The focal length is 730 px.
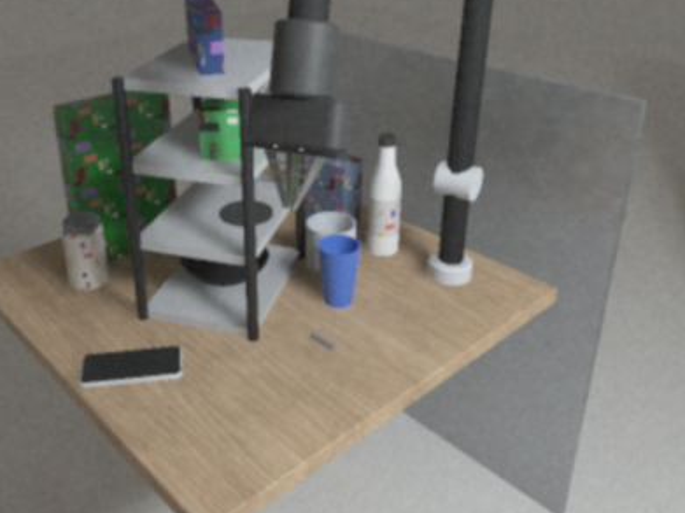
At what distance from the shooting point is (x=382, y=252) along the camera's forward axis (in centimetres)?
140.2

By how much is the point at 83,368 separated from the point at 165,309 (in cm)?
17.5

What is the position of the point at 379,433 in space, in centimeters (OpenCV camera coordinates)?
(8.9, 45.2, 197.0)

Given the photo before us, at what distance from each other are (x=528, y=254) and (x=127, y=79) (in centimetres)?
92.0

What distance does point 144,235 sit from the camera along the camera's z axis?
3.752 ft

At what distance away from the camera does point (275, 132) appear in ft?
2.483

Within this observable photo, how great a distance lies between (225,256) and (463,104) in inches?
17.66

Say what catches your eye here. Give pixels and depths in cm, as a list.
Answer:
- phone (130, 366): 108.5 cm
- bottle (384, 200): 134.7 cm
- box (204, 32): 98.3 cm

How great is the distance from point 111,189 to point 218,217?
0.786ft

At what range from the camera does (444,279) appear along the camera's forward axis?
1314 millimetres

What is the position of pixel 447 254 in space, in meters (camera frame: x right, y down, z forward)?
(0.180, -0.005, 1.307)

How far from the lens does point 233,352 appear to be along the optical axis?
1137mm

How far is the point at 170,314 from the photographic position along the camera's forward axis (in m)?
1.189

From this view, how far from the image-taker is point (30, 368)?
6.958ft

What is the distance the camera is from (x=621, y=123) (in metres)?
1.318
